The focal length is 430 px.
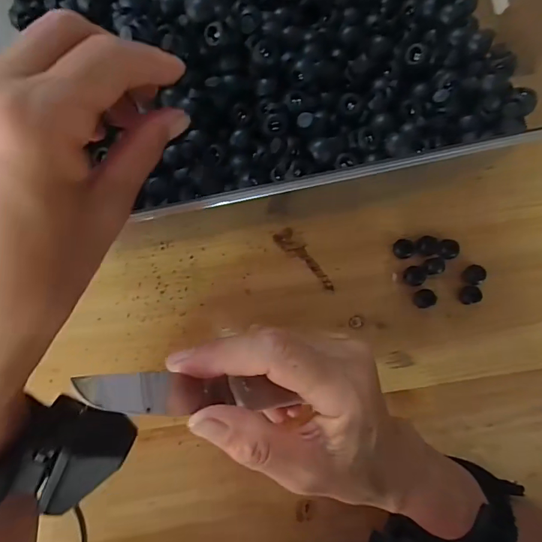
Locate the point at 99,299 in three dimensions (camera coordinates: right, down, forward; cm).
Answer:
(-13.6, 2.3, 33.9)

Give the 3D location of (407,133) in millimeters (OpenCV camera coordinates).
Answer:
(77, -77, 239)

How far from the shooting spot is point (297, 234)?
1.135 feet

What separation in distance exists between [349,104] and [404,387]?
0.213 metres

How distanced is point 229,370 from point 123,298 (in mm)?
192

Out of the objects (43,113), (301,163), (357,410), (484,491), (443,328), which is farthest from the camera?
(443,328)

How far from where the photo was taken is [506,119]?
0.236 meters

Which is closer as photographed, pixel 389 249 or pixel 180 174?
pixel 180 174

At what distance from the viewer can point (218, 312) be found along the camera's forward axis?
0.341 m

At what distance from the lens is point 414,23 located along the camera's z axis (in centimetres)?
27.5

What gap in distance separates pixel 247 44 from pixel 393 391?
261mm

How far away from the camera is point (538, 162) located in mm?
356

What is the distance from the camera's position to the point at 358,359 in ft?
0.643

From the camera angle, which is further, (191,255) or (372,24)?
(191,255)

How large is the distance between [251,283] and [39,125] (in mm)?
227

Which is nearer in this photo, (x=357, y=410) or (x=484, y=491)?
(x=357, y=410)

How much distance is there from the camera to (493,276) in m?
0.335

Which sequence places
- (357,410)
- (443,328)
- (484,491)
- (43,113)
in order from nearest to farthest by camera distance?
(43,113) < (357,410) < (484,491) < (443,328)

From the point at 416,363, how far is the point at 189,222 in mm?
213

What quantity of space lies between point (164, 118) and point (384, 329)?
0.232 metres

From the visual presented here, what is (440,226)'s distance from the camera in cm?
34.3

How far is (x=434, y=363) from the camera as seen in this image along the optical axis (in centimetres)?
33.4

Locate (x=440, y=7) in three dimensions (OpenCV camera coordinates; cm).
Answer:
(10.3, -16.1, 26.0)
